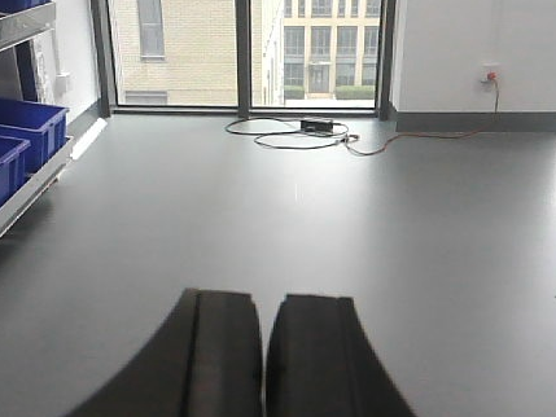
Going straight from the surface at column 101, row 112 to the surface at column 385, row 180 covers 1.76 m.
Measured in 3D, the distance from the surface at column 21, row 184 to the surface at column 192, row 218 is 0.62 m.
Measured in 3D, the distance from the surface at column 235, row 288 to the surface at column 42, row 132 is 0.87 m.
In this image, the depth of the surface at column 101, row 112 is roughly 3.60 m.
